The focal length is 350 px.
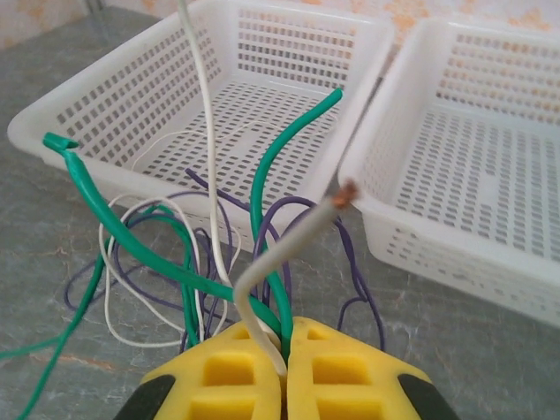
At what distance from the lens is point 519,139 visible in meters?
0.42

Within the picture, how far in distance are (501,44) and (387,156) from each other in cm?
23.2

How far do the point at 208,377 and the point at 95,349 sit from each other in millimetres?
248

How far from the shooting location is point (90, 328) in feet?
0.91

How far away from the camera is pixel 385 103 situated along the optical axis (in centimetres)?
29.5

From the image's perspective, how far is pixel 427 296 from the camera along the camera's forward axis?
0.29 meters

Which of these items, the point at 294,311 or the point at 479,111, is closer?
the point at 294,311

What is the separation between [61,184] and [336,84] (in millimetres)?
361

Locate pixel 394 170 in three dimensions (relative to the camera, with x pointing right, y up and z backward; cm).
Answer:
(12.3, 4.3, -36.8)

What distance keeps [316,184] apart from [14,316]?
0.27 metres

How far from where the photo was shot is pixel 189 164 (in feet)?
1.28

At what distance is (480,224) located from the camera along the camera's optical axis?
0.33m

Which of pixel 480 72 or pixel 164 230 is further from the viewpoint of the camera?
pixel 480 72

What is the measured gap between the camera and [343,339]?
0.08 metres

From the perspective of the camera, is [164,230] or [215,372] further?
[164,230]

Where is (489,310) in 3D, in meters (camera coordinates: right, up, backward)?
(0.174, -0.084, -0.283)

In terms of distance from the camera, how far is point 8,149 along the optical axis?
0.42m

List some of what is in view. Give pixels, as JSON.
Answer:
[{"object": "cables", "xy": [298, 232]}]
